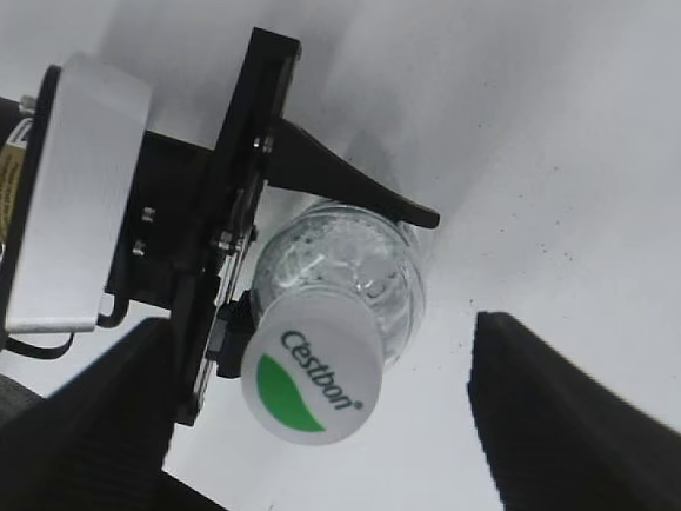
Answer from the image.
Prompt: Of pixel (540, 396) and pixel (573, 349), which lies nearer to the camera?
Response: pixel (540, 396)

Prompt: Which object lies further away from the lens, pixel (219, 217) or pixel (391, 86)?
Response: pixel (391, 86)

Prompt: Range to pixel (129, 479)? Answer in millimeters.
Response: 98

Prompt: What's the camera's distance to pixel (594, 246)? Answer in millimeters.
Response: 276

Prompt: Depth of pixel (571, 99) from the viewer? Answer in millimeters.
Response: 263

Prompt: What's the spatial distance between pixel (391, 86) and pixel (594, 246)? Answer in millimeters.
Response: 123

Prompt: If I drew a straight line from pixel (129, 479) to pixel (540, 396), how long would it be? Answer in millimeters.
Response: 68

